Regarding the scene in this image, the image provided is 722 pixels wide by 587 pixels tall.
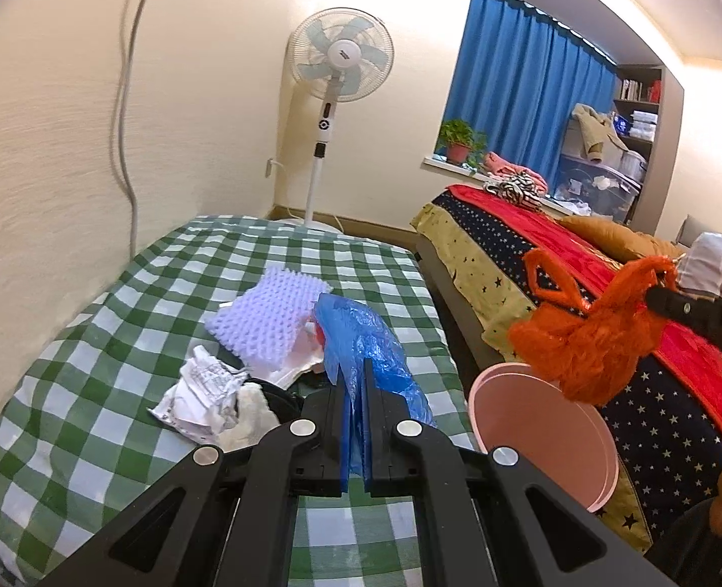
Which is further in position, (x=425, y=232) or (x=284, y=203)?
(x=284, y=203)

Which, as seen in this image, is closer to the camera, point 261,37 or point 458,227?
point 261,37

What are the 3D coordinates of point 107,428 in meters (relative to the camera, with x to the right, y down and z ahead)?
(-0.207, 0.111, 0.173)

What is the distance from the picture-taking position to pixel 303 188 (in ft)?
5.16

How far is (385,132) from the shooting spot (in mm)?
1448

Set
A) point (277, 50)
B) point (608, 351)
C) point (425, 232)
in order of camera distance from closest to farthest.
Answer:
point (608, 351)
point (277, 50)
point (425, 232)

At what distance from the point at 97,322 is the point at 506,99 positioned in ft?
8.71

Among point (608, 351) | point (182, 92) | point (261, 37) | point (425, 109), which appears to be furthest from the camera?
point (425, 109)

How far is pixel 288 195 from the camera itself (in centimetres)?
158.4

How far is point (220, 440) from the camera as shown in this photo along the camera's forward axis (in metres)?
0.18

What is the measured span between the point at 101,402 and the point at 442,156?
2016mm

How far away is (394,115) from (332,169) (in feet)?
1.43

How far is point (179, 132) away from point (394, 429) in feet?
1.90

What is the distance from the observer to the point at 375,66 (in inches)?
41.16

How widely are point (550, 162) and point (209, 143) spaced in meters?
2.59

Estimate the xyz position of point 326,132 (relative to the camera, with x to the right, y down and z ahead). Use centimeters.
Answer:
(-15.2, -71.2, 123.7)

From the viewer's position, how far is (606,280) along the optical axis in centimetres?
44.4

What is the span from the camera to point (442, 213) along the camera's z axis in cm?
112.0

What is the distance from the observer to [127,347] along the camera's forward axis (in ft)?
0.82

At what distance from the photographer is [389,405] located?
0.294ft

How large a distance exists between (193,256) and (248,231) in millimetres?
161

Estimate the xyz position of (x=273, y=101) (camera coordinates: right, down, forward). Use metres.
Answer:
(-0.341, -0.756, 1.021)
